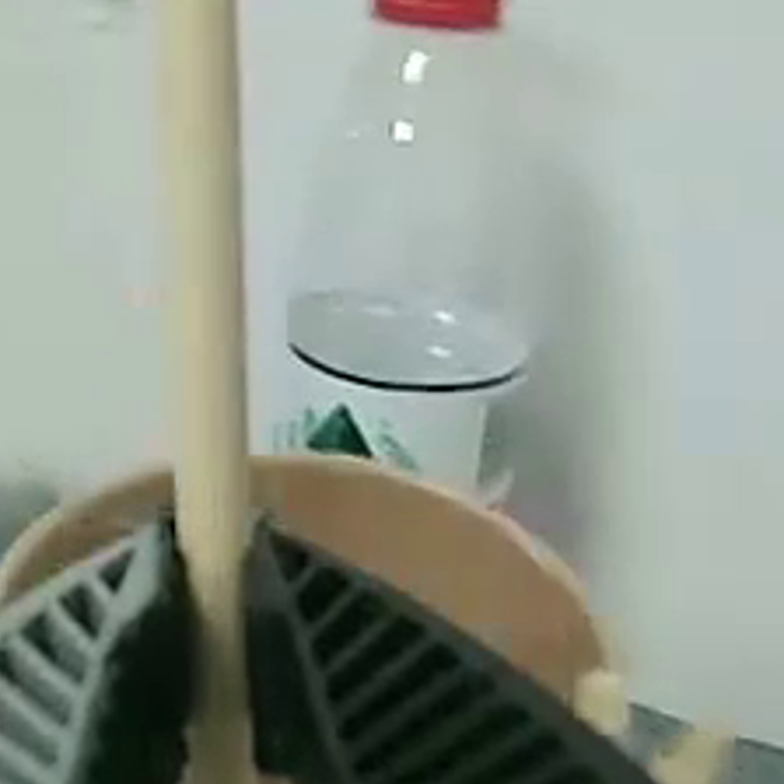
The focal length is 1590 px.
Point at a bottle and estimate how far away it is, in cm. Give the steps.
Pixel: (407, 341)
Opposite edges: (312, 187), (505, 221)
Apparent span = √((505 − 312)² + (221 − 187)²) = 196 px
Actual span ≈ 4.7 cm
Distance = focal length × actual span / apparent span = 1590 × 4.7 / 196 = 38.1 cm
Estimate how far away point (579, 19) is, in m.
0.41
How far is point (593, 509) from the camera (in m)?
0.44
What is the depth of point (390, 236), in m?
0.37
